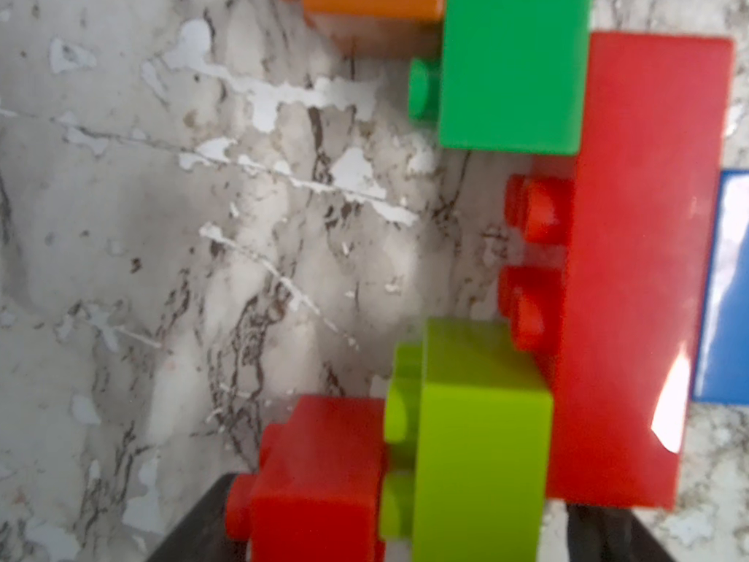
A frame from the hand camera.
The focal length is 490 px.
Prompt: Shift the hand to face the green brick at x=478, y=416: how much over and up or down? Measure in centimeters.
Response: right 1.0 and up 3.5

